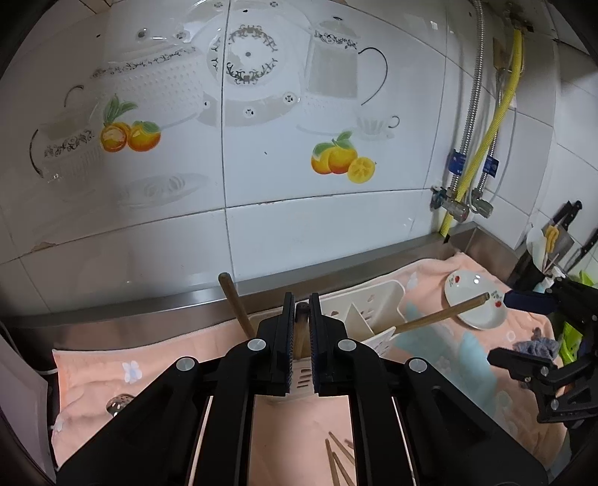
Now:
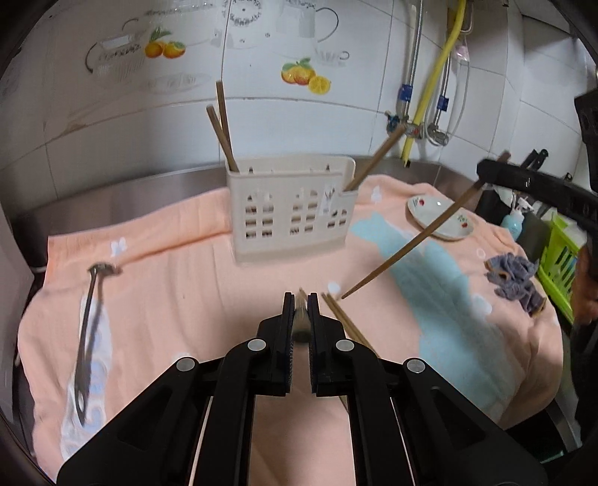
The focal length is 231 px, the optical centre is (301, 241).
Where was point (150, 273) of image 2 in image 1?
hidden
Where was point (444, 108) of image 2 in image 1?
[491, 173]
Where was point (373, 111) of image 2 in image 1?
[419, 189]
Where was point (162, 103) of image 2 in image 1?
[143, 220]
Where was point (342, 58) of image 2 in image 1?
[391, 126]
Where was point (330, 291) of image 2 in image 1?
hidden
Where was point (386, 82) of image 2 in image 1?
[436, 150]
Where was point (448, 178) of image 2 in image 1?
[480, 238]
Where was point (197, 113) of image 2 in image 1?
[193, 231]
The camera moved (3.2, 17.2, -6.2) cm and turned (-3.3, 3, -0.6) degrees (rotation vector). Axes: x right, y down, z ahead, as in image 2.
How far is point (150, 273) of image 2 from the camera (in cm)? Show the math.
Match in image 1: hidden, so can't triangulate
Estimated depth: about 28.2 cm
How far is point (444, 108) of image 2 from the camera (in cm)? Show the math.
Match in image 1: (491, 173)
Lens distortion: too large to triangulate
Estimated depth: about 43.0 cm
